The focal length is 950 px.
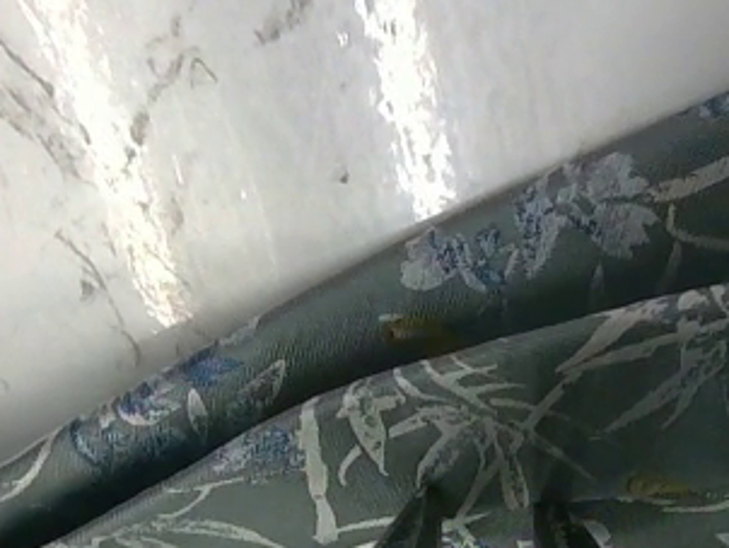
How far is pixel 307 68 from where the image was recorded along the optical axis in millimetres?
129

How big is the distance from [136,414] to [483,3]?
87 mm

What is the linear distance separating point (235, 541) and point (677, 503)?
75mm

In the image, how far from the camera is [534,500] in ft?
0.439

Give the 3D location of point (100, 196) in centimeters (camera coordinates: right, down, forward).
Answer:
(-3.9, -1.1, 15.2)

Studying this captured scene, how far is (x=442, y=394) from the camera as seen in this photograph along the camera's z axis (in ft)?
0.424

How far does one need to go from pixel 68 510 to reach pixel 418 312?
8.3cm

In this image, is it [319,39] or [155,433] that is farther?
[155,433]

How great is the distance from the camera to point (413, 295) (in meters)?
0.133

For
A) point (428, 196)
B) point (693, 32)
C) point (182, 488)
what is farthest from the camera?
point (182, 488)

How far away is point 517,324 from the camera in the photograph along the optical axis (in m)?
0.129

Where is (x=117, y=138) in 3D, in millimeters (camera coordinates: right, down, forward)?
(-35, -19, 146)

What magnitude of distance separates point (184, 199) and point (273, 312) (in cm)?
2.1

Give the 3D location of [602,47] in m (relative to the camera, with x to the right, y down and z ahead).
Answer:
(0.028, -0.027, 0.113)

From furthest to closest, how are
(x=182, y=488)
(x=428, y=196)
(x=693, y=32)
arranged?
(x=182, y=488) → (x=428, y=196) → (x=693, y=32)

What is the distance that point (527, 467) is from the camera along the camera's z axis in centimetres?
13.1

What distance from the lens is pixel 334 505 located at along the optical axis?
148mm

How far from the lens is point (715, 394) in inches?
4.47

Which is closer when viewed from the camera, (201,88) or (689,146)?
(689,146)

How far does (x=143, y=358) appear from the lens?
0.537ft
